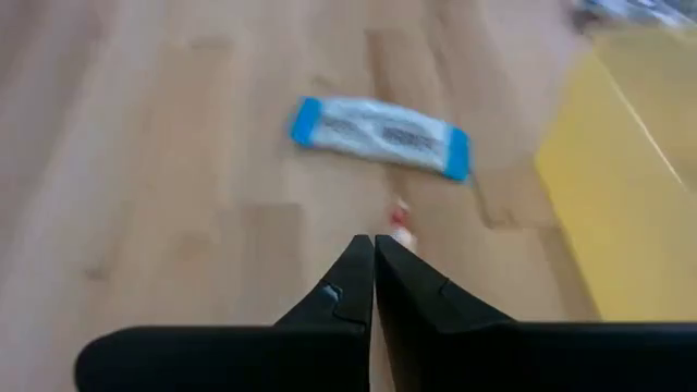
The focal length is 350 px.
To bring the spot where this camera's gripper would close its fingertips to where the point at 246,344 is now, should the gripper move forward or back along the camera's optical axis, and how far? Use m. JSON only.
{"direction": "back", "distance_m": 0.074}

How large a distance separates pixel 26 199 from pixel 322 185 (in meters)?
0.147

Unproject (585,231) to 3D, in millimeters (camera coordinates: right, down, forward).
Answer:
(105, 16, 155)

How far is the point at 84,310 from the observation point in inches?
5.85

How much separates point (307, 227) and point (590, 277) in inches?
5.07

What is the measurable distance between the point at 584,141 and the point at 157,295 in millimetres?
194

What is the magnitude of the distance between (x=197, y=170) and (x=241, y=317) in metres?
0.081

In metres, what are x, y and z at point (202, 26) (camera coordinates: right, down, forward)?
(-0.100, -0.116, 0.244)

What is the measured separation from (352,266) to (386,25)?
0.215 m

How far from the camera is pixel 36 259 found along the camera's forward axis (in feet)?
0.523

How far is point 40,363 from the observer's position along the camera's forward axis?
0.138 meters

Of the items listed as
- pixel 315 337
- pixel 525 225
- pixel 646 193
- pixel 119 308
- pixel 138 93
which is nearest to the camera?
pixel 315 337

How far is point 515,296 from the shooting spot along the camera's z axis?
155mm

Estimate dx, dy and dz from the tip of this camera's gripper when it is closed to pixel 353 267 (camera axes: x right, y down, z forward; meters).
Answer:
(-0.009, -0.002, -0.027)

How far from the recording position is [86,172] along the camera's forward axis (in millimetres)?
183

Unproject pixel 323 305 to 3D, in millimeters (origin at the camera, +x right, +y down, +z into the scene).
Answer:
(-4, 20, 64)

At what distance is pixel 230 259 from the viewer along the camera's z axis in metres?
0.161

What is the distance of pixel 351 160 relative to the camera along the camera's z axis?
190 millimetres

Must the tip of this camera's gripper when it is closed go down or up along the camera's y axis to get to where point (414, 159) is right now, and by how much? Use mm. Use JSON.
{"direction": "up", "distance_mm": 36}

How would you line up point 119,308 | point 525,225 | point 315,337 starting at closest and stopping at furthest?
1. point 315,337
2. point 119,308
3. point 525,225

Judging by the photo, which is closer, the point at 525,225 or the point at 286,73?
the point at 525,225

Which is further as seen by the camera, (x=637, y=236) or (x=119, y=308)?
(x=119, y=308)

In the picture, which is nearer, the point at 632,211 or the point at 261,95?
the point at 632,211

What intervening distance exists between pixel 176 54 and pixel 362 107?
0.132 meters

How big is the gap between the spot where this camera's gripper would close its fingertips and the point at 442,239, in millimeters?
69

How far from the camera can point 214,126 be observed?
0.656 feet

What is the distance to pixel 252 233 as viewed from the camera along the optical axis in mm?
168
